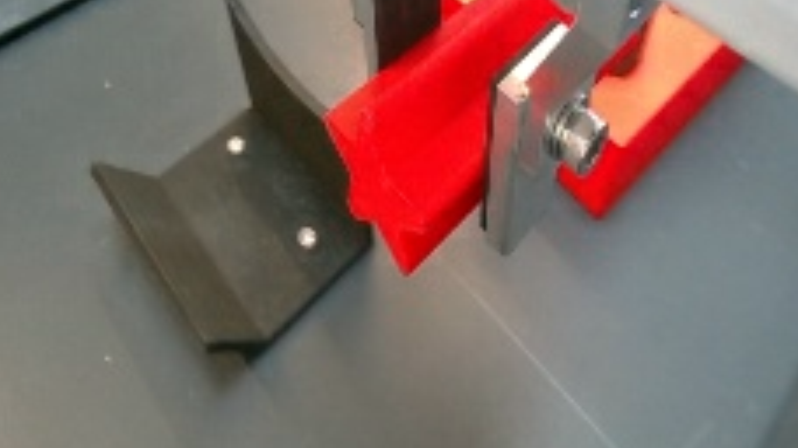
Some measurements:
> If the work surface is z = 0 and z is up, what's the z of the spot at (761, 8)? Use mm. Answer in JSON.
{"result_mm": 227}
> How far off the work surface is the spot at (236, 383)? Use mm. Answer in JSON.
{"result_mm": 0}
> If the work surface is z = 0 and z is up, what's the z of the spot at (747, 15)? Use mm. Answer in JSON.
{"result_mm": 226}
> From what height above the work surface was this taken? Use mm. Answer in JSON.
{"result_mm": 264}
